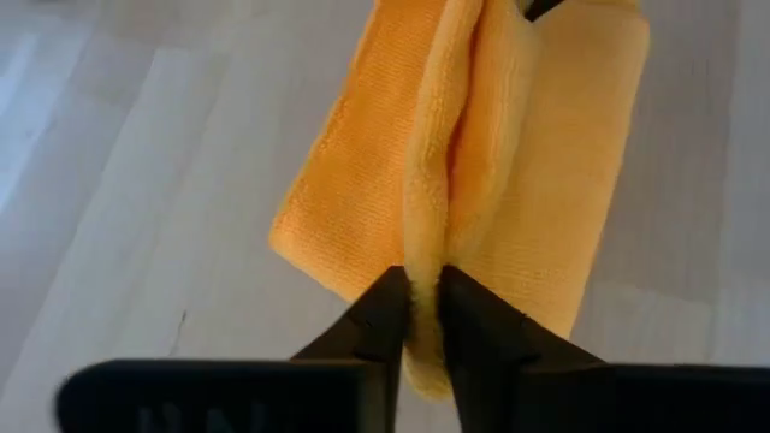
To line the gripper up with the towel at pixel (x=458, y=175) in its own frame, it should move 0.010 meters to the right and 0.030 meters up.
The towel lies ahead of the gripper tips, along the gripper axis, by 0.010 meters.
